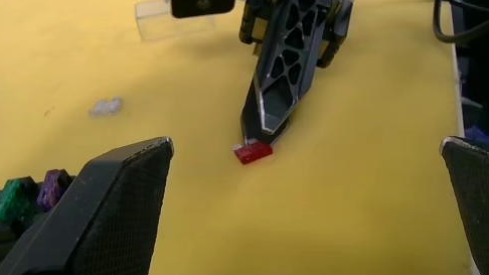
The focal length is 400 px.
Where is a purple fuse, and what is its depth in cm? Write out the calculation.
Pixel: (51, 184)
Edge pixels: (39, 206), (64, 170)
Size in pixels = sqrt((64 - 39)**2 + (206 - 170)**2) = 44 px
Real size ~ 1.6 cm
Depth = focal length * real size / size in pixels = 400 * 1.6 / 44 = 14.5 cm
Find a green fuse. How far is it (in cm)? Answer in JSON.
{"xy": [9, 197], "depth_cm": 14.7}
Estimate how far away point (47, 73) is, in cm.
30.9
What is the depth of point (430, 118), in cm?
21.9
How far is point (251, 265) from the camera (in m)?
0.155
